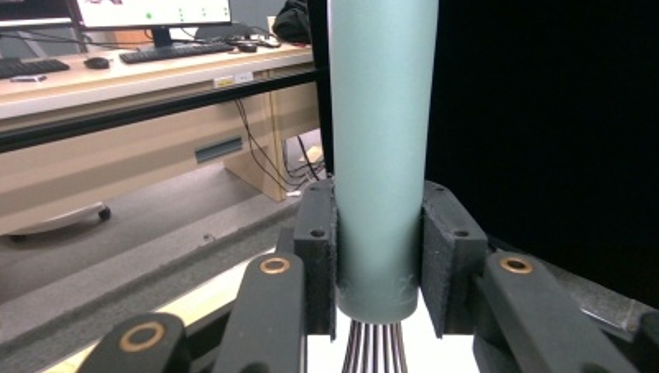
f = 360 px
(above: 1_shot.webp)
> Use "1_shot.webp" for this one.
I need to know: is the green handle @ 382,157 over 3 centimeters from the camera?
yes
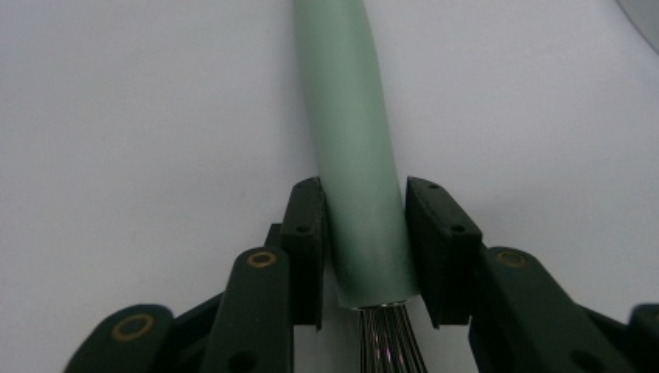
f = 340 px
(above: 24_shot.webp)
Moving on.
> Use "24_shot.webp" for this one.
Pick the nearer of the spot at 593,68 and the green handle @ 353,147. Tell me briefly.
Pretty sure it's the green handle @ 353,147.
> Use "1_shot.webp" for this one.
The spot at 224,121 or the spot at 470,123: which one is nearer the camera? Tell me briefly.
The spot at 470,123 is closer.
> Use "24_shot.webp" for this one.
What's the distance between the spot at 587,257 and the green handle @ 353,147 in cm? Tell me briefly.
About 9 centimeters apart.
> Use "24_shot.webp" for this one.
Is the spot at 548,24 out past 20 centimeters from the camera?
no
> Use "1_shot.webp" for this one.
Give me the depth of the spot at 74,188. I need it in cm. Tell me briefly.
The camera is 126 centimeters from the spot at 74,188.
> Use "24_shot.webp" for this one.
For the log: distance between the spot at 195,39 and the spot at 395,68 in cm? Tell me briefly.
Close to 7 centimeters.
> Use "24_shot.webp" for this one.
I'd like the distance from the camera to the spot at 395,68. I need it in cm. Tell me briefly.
Roughly 12 centimeters.
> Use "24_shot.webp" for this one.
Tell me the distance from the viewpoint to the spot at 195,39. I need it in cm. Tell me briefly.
Its depth is about 12 centimeters.
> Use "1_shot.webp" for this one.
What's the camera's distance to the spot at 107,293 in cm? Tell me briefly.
The depth is 138 centimeters.
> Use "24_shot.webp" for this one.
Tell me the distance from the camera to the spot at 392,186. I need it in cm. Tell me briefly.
It's 9 centimeters away.
